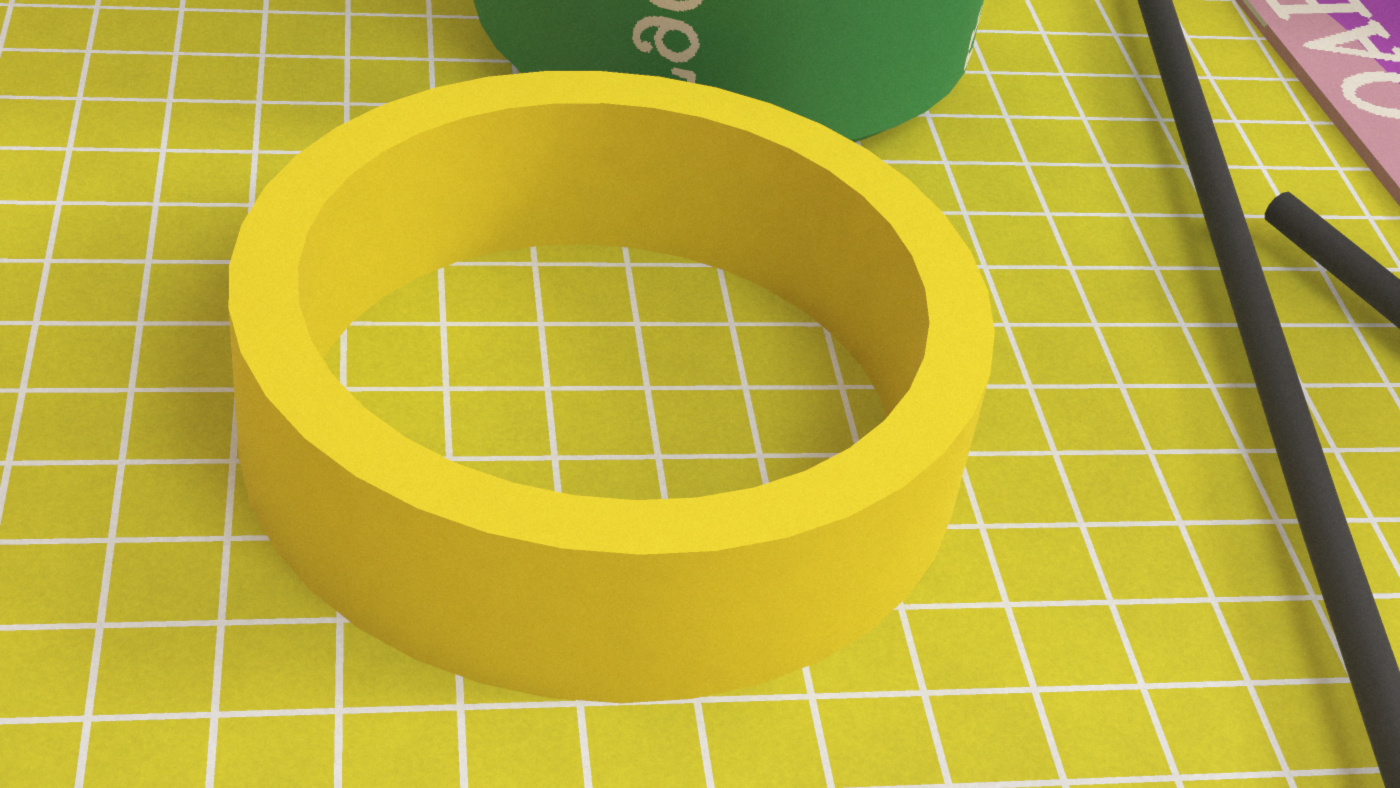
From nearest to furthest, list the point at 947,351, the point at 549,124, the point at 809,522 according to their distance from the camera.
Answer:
the point at 809,522 < the point at 947,351 < the point at 549,124

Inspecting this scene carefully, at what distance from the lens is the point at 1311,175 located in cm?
31.4

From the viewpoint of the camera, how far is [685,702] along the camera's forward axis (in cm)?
21.9

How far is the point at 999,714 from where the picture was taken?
22.3cm

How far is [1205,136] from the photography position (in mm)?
304

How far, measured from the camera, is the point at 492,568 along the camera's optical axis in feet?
0.674

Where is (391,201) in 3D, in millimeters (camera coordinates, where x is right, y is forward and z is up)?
(-41, 257, 25)

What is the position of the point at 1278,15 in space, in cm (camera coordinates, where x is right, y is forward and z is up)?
(10.3, 34.8, 6.7)

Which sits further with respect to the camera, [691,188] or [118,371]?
[691,188]

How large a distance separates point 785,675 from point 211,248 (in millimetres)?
104

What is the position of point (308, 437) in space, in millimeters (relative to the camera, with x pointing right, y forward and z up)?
(-42, 210, -5)

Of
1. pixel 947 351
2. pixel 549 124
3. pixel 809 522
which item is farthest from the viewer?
pixel 549 124

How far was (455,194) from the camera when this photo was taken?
0.871 feet

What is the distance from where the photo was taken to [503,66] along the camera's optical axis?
0.313 meters

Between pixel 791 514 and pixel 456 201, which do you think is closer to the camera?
pixel 791 514

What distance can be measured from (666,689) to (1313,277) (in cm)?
13.2

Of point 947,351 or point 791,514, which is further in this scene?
point 947,351

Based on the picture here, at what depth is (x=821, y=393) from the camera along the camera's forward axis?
261 mm

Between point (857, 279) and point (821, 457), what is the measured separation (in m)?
0.026

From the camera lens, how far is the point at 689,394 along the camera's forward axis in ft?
0.847

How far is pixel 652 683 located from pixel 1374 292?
0.130m

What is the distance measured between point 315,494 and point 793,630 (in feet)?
0.180
